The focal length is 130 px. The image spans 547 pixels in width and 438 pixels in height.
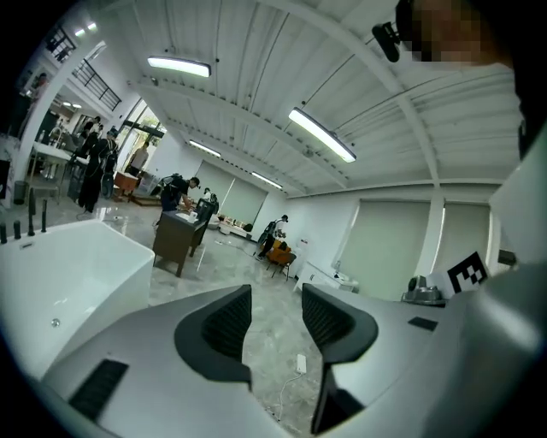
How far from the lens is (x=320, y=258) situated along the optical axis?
308.1 cm

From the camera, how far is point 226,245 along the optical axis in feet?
12.357

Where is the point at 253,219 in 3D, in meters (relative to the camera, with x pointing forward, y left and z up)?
(4.979, 0.903, 0.027)

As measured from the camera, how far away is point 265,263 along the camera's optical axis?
3.703m

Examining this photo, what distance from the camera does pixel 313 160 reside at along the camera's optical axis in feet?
8.173

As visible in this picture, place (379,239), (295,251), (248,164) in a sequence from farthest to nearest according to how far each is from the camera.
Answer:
(248,164), (295,251), (379,239)

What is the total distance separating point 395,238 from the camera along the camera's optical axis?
1831 mm

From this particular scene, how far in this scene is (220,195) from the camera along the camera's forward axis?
461.5 centimetres

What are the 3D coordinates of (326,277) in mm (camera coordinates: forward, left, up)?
(2072, -879, -1007)

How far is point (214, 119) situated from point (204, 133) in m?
1.126

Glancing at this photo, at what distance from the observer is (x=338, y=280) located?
185.6cm

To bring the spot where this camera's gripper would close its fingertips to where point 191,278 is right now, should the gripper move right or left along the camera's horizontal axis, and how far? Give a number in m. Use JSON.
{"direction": "left", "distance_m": 1.194}

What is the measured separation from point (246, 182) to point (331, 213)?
3.228 meters

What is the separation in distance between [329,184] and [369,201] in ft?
4.212

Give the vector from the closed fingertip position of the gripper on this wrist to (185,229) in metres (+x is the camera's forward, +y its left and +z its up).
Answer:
(1.273, 1.123, -0.063)

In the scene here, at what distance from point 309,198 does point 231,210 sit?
2.974 m

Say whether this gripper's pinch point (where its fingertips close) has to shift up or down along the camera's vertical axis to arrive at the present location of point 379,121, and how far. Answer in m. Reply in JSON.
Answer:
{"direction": "up", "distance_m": 1.335}

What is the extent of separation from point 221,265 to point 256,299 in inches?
40.15

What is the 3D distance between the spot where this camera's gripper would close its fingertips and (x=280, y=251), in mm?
3808

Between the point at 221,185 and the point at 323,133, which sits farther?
the point at 221,185

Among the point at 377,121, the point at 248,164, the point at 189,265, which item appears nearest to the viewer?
the point at 377,121

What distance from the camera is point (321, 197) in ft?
13.300

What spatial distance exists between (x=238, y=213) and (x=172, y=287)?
382.7 cm

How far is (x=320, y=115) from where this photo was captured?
156.5cm

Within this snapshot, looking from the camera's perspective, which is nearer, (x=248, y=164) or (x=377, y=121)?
(x=377, y=121)

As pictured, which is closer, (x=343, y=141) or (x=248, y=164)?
(x=343, y=141)

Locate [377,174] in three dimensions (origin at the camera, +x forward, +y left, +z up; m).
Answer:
(2.144, -2.029, 0.913)
